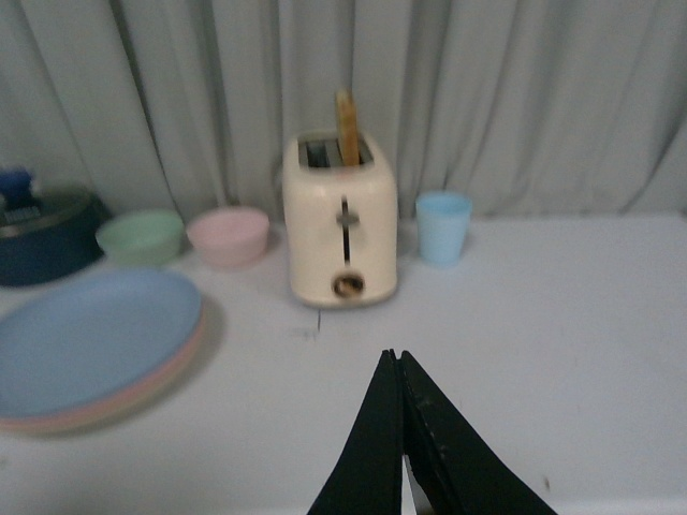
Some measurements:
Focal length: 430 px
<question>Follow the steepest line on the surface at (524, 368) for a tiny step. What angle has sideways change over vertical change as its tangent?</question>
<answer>About 90 deg.</answer>
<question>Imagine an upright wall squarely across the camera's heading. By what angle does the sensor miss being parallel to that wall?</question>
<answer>About 32 deg.</answer>
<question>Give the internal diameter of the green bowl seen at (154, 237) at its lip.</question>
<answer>About 11 cm.</answer>
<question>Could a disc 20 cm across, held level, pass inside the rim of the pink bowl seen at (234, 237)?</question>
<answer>No.</answer>
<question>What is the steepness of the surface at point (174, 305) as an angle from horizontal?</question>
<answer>About 36 deg.</answer>
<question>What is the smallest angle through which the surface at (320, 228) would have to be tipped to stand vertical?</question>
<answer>About 5 deg.</answer>
